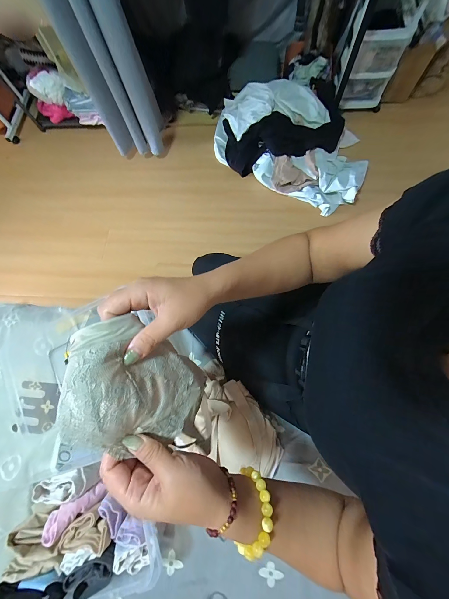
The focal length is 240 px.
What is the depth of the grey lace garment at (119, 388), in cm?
24.5
